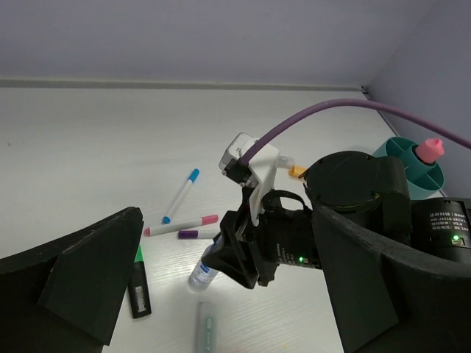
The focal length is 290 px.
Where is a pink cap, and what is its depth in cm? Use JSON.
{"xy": [429, 151], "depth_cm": 56.3}
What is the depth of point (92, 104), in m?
0.557
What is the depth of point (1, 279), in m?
0.063
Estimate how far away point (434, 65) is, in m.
0.780
